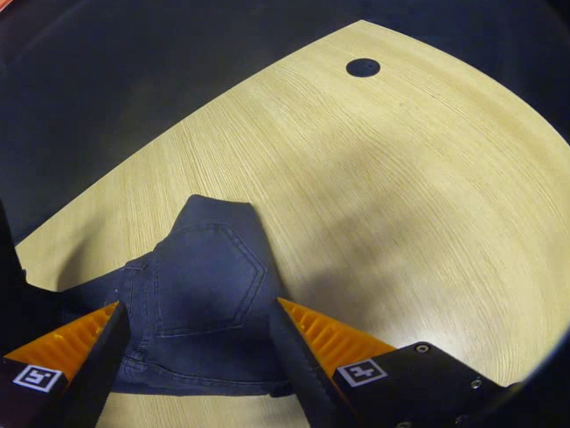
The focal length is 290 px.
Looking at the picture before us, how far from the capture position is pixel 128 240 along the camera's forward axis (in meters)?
0.368

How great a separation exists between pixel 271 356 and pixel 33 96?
1.550ft

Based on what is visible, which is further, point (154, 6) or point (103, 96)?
point (103, 96)

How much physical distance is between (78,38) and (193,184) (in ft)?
0.962

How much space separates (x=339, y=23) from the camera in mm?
428

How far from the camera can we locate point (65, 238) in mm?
423

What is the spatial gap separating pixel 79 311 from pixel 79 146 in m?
0.321

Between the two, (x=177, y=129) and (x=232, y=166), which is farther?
(x=177, y=129)

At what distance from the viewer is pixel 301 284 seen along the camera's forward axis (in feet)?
0.874

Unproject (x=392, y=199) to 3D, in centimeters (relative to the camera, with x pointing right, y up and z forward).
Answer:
(11.2, 1.3, 27.4)

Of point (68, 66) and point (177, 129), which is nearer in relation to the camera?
point (68, 66)

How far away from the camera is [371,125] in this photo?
12.78 inches

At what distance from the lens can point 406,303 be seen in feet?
0.738

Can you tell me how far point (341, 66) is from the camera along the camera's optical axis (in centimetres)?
39.5

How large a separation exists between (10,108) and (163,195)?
0.978 ft

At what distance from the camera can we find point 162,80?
1.174 ft

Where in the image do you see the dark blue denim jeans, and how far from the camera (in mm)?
(202,305), 214 mm

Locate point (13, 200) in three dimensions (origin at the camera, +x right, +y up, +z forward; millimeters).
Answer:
(-550, 17, 375)
